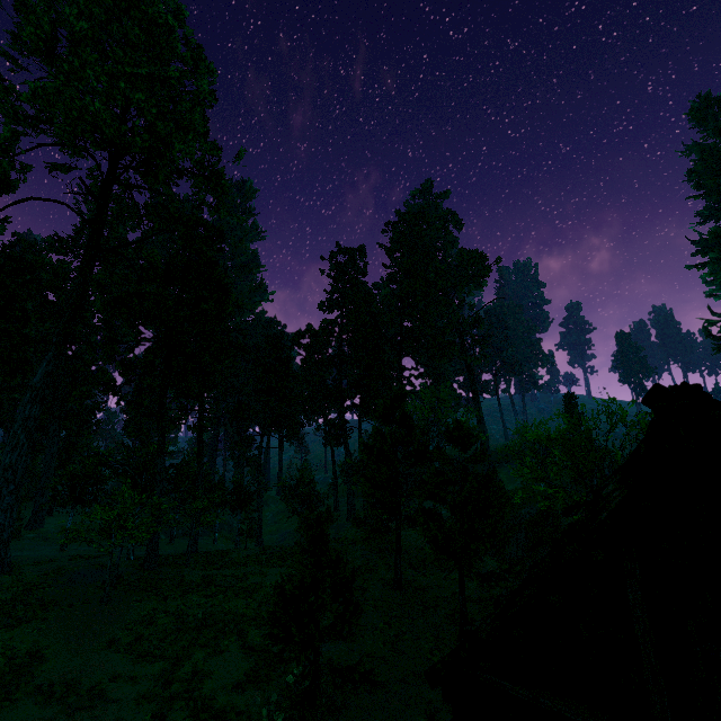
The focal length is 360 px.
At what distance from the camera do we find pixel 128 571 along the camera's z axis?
22.8 m

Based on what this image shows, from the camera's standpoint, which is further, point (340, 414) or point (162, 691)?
point (340, 414)

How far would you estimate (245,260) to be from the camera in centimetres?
7481

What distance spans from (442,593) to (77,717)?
1658 centimetres

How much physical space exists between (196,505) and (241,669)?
1400 centimetres

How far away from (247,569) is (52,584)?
10.7 metres

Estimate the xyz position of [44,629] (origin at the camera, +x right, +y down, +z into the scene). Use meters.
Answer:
(-13.74, 11.69, 15.68)

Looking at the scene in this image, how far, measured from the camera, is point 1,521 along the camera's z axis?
21703 mm

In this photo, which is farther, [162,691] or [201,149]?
[201,149]

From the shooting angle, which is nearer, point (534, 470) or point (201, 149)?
point (534, 470)

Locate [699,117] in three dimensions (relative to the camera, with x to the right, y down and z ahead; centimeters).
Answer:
(6356, -4558, 6769)

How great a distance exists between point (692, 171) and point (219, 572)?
96486mm

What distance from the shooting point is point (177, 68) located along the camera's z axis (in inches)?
1307

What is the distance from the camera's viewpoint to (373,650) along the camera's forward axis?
14.8 meters

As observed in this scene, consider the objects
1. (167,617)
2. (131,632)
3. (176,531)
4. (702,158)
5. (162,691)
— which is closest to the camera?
(162,691)

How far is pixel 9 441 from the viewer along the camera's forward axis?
2339 cm

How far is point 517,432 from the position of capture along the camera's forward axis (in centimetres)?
4050

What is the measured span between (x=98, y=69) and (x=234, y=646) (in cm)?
3892

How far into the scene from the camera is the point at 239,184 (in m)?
79.3

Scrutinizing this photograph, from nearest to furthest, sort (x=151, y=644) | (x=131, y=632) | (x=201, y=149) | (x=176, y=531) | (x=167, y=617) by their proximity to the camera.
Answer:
(x=151, y=644)
(x=131, y=632)
(x=167, y=617)
(x=201, y=149)
(x=176, y=531)

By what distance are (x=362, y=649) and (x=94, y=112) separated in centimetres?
3326

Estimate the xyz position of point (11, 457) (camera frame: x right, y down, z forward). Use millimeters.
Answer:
(-22064, 6167, 22812)

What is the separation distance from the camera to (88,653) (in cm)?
1514
